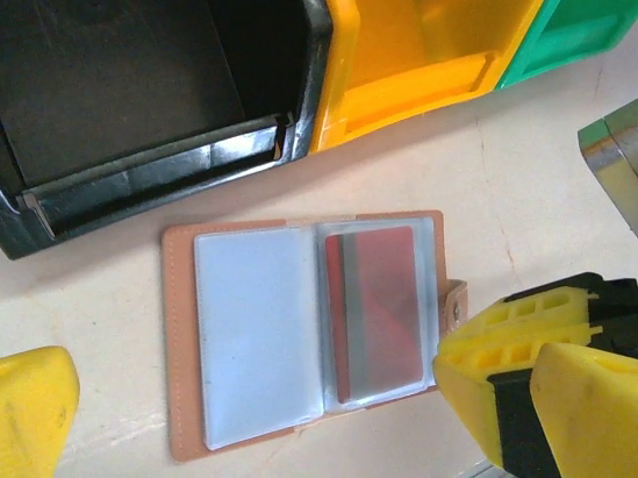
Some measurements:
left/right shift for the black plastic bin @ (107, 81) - 3in left
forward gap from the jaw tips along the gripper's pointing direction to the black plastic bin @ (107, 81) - 5in
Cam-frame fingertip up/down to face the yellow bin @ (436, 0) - up
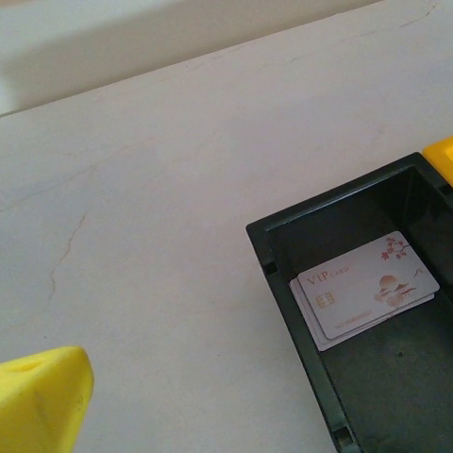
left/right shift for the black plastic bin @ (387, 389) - 3in right
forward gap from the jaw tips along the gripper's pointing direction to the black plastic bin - 4in
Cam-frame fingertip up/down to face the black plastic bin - down
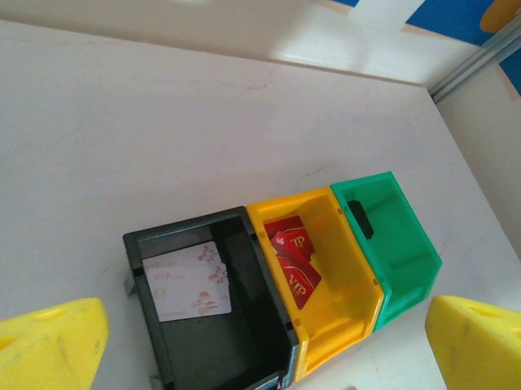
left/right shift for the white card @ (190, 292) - 3in left
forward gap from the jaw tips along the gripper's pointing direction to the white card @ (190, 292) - 7in
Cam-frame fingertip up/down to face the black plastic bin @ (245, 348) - down
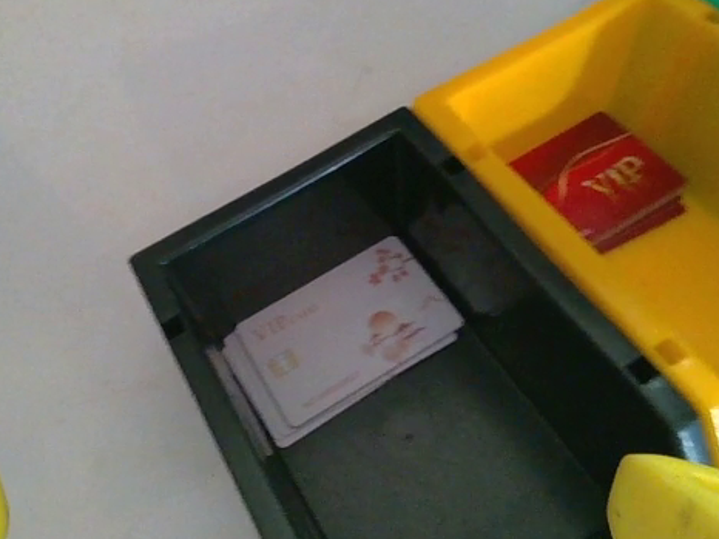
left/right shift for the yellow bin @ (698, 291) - 7in right
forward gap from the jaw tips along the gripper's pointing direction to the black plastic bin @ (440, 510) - 4in
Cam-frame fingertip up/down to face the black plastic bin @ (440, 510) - down
